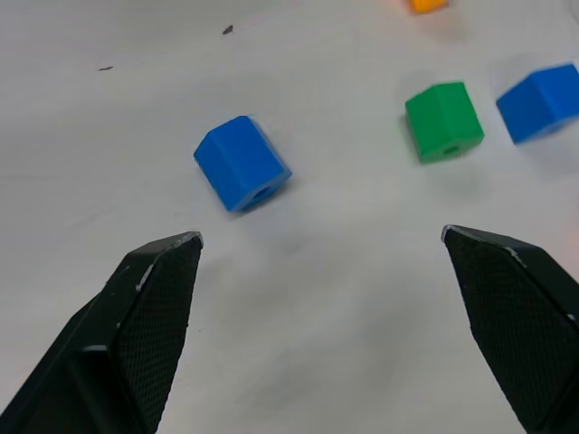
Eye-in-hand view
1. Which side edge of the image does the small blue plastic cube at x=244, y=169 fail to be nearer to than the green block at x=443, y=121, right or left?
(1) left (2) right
2
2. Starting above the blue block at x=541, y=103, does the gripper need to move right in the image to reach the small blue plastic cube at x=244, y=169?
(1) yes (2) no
2
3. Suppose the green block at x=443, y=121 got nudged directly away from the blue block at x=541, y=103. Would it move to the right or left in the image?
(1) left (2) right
1
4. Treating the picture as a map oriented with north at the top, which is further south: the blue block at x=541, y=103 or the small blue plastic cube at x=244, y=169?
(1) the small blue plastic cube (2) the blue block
1
